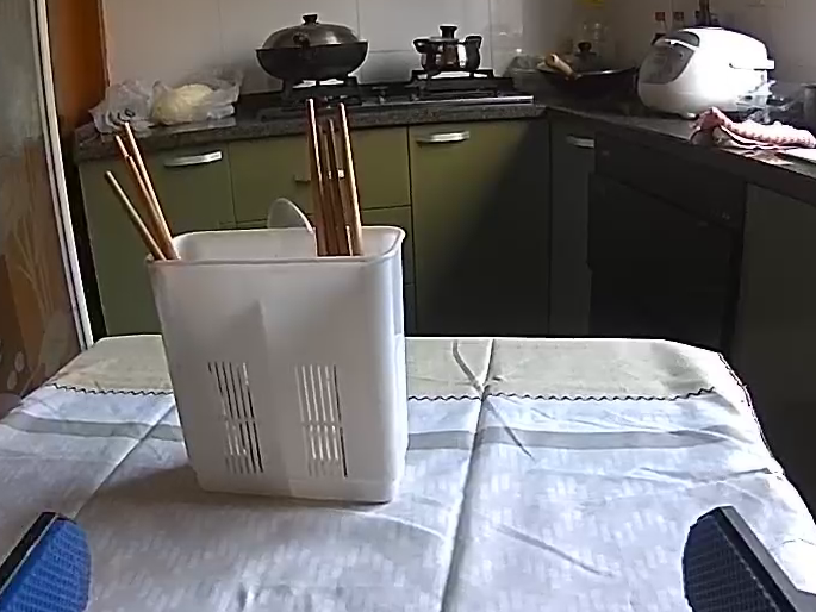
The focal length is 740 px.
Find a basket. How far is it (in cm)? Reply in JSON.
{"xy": [280, 338], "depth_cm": 40.2}
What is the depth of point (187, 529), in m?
0.423
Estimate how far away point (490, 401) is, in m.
0.550
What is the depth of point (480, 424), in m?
0.517
